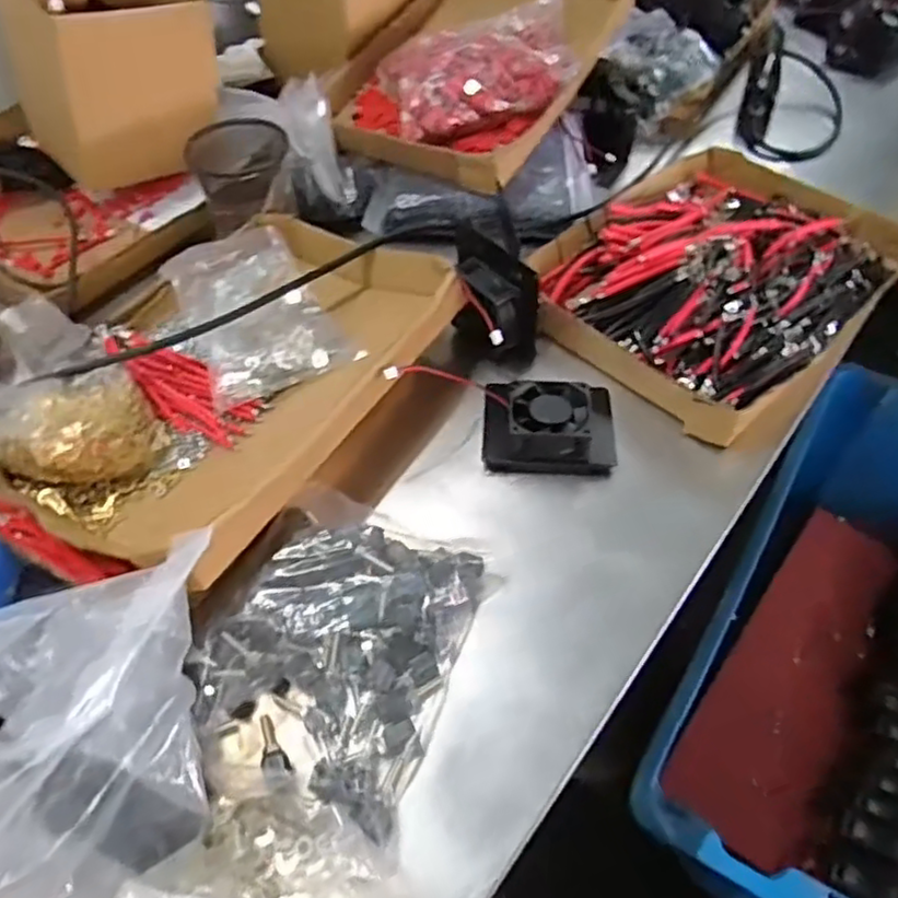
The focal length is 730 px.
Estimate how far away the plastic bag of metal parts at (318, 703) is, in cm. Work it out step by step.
Opposite edges: (379, 522), (379, 848)
Real span ≈ 19.7 cm
Span in the image = 848 - 522 = 326 px
Depth = focal length × real span / span in the image = 730 × 19.7 / 326 = 44.1 cm
